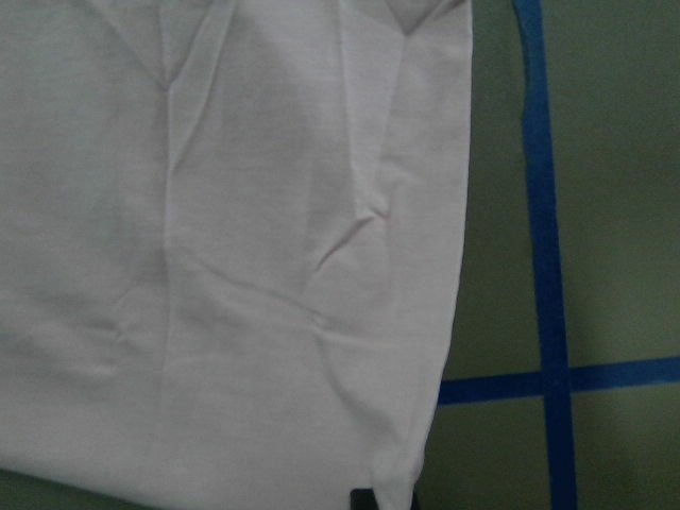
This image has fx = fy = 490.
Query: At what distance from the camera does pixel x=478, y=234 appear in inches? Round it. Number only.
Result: 7
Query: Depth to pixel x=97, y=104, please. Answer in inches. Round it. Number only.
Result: 7
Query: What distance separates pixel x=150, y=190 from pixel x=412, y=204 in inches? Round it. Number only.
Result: 4
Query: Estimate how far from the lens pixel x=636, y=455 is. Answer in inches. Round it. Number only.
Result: 7
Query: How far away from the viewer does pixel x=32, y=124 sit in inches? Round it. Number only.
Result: 7
